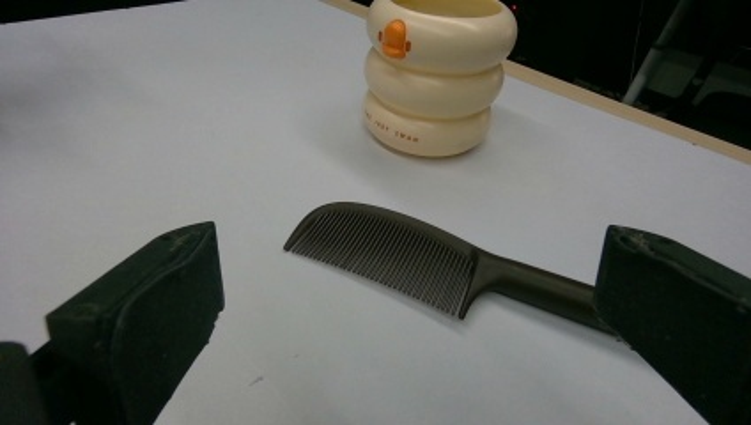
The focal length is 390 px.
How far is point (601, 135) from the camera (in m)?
0.334
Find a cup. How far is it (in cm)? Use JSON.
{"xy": [441, 75], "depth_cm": 24.5}
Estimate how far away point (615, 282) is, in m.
0.082
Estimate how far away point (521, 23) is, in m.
1.738
